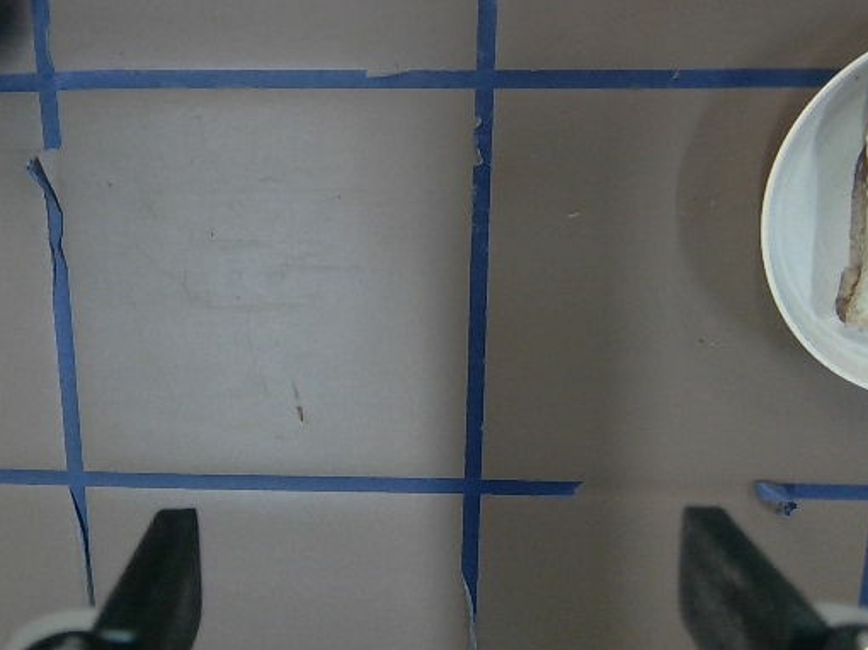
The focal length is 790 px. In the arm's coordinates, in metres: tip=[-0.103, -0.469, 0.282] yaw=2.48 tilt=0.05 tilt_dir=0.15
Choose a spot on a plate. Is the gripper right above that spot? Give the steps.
Plate: pixel (807, 191)
Where the gripper would land: (416, 269)
Error right in the image ≈ 0.209 m
Error up in the image ≈ 0.042 m
Image right, in the arm's axes = (cos(yaw), sin(yaw)) = (cos(2.48), sin(2.48)) = (-0.789, 0.614)
Image up, in the arm's axes = (-sin(yaw), cos(yaw)) = (-0.614, -0.789)
Move = error right × image right + error up × image up = 0.209 × (-0.789, 0.614) + 0.042 × (-0.614, -0.789) = (-0.191, 0.095) m
Goal = tip + move = (-0.103, -0.469) + (-0.191, 0.095) = (-0.294, -0.374) m
Length of the move = √((-0.191)² + 0.095²) = 0.213 m
Lined up (within 0.02 m)? 0.213 ≥ 0.02, so no
